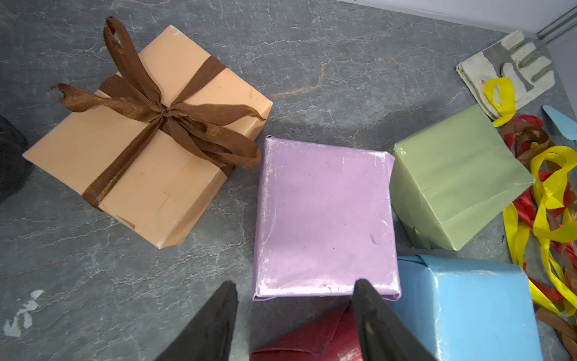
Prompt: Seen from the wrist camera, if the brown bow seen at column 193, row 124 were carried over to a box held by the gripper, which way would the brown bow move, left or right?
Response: right

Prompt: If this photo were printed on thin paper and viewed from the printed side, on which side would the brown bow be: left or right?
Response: left

